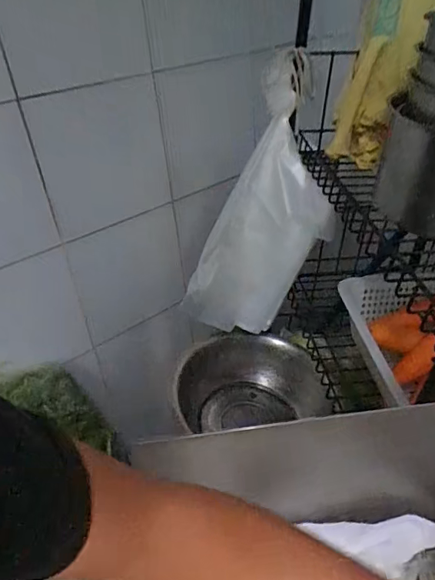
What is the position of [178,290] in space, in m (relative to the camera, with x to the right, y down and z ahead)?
(-0.094, 0.001, 1.107)

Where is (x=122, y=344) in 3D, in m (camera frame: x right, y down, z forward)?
(-0.242, 0.138, 1.167)

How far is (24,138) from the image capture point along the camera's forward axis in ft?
2.80

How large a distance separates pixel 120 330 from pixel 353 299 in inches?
25.67

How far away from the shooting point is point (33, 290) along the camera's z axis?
107.4cm

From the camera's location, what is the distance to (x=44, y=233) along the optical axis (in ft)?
3.31

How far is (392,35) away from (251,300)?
0.44 m

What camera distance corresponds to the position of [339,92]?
0.73 m

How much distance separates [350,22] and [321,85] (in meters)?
0.12

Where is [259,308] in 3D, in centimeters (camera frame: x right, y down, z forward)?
(7.5, 3.2, 82.0)

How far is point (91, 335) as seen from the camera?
3.824 feet

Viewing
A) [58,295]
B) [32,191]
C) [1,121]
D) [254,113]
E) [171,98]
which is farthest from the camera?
[58,295]

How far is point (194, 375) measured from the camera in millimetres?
915

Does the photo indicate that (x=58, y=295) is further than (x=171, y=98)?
Yes

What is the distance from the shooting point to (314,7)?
0.62 m

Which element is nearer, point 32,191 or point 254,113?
point 254,113

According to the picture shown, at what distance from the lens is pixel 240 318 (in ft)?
2.75

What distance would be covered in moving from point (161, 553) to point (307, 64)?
645 mm

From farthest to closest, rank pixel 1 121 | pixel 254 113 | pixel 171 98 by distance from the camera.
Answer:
pixel 1 121
pixel 254 113
pixel 171 98

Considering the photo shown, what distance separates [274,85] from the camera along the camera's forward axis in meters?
0.67

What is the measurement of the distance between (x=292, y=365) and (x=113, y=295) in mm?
525

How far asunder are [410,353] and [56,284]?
30.52 inches
